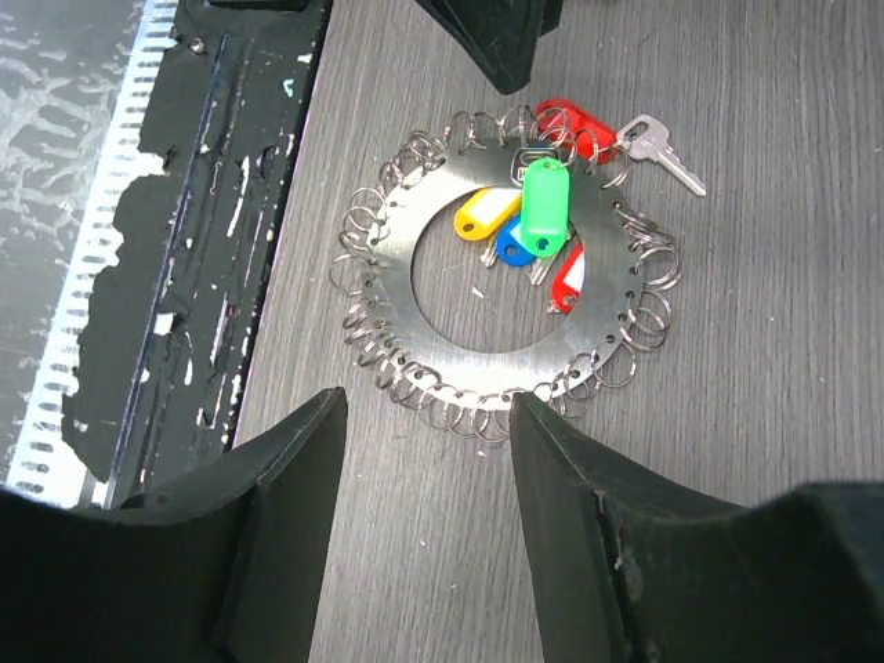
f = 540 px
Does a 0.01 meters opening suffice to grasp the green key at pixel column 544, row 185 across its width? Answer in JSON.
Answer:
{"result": false}
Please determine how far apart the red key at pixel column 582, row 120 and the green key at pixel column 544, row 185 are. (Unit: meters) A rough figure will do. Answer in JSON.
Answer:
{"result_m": 0.05}
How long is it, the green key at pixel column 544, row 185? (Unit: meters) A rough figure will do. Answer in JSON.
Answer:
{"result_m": 0.05}
